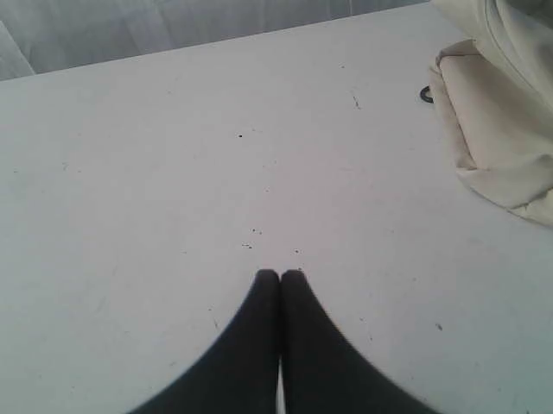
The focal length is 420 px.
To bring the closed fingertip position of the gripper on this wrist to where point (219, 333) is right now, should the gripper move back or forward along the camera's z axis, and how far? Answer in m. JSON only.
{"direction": "forward", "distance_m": 0.155}

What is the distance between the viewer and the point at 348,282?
288 millimetres

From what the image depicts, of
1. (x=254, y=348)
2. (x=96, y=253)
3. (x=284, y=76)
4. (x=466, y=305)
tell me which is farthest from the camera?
(x=284, y=76)

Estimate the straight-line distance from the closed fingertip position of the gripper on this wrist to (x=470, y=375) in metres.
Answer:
0.166

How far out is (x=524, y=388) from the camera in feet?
0.722

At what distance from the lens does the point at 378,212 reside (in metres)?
0.336

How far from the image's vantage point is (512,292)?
0.854ft

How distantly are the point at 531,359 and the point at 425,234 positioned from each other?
10.3 centimetres

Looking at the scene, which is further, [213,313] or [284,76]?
[284,76]

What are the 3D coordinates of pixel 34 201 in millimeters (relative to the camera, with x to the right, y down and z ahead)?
(-244, 14, 436)

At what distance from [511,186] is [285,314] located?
0.275 metres

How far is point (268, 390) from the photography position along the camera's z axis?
0.066 meters

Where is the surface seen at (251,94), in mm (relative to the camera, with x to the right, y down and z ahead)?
(-31, -120, 547)

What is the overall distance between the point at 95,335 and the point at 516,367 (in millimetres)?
259

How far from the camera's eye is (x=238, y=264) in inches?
12.56

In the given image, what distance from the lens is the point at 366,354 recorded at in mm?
246

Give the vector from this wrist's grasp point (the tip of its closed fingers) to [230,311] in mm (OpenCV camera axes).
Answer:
(-32, 52, 167)

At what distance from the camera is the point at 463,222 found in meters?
0.312

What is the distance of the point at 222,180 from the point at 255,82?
214 millimetres

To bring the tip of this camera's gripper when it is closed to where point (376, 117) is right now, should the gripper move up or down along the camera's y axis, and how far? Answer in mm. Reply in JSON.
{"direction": "up", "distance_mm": 106}

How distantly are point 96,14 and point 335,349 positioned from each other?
75.3cm

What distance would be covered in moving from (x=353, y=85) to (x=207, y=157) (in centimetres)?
20.0

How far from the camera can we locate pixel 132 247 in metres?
0.356

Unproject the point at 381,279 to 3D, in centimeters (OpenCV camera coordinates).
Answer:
(7.1, 6.1, 28.6)

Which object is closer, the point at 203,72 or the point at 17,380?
the point at 17,380

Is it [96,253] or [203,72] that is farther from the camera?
[203,72]

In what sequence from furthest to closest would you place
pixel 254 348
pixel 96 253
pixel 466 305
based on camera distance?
pixel 96 253
pixel 466 305
pixel 254 348
